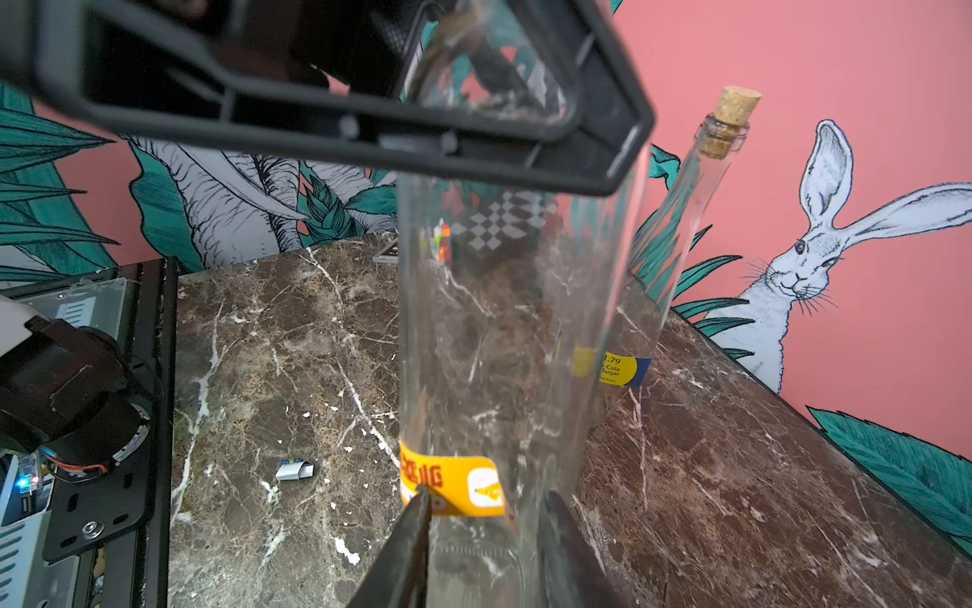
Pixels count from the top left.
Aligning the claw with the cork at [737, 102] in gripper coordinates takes 153 millimeters to the right and 102 millimeters up.
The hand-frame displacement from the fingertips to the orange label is 6 millimeters to the left, 11 millimeters up and 0 millimeters back.
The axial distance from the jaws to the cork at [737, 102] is 177 millimeters.
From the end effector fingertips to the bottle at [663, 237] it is 252 millimeters.
